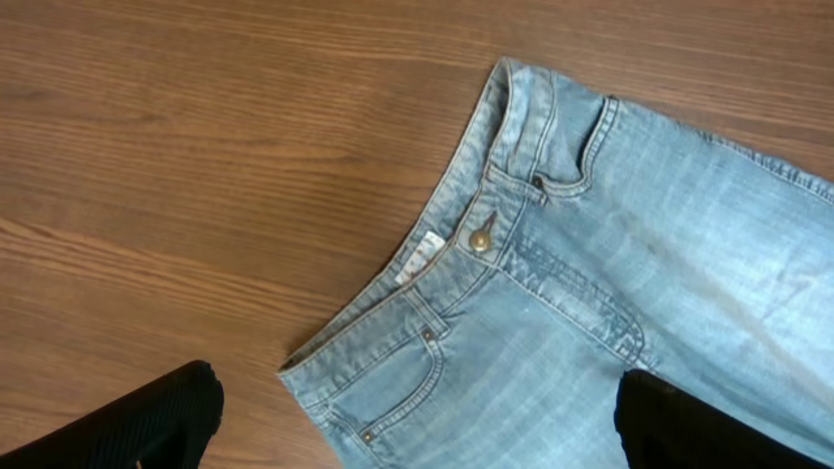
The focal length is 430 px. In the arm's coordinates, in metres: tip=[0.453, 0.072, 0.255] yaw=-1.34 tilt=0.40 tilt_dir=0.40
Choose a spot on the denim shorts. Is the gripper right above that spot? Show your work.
Denim shorts: at (618, 246)
Going straight down, the gripper lands at: (440, 256)
Offset right in the picture: about 0.144 m
Offset up in the picture: about 0.010 m
Picture right, in the arm's axes = (cos(yaw), sin(yaw)) = (cos(-1.34), sin(-1.34)) = (0.229, -0.973)
Picture up, in the arm's axes = (-sin(yaw), cos(yaw)) = (0.973, 0.229)
Move = offset right * picture right + offset up * picture up = 0.144 * (0.229, -0.973) + 0.010 * (0.973, 0.229) = (0.043, -0.138) m
New position = tip + move = (0.453, 0.072) + (0.043, -0.138) = (0.496, -0.066) m
Distance to move = sqrt(0.043^2 + (-0.138)^2) = 0.145 m
Lined up (within 0.02 m)? 0.145 >= 0.02, so no
